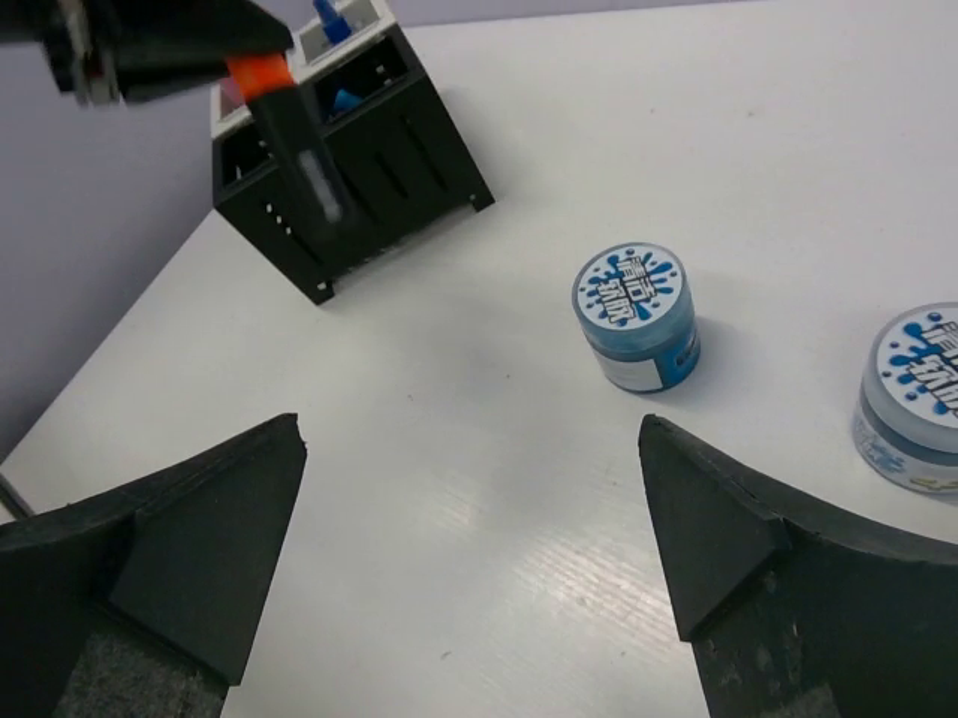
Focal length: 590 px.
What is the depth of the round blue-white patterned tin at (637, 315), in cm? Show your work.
Real size ≈ 8.9 cm
Endpoints: (614, 246), (662, 390)
Size in pixels = √((662 − 614)² + (390 − 246)²) = 152 px
Depth = focal length × real size / size in pixels = 590 × 8.9 / 152 = 34.5 cm
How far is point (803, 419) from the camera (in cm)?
31.6
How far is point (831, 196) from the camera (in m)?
0.383
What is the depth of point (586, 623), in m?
0.306
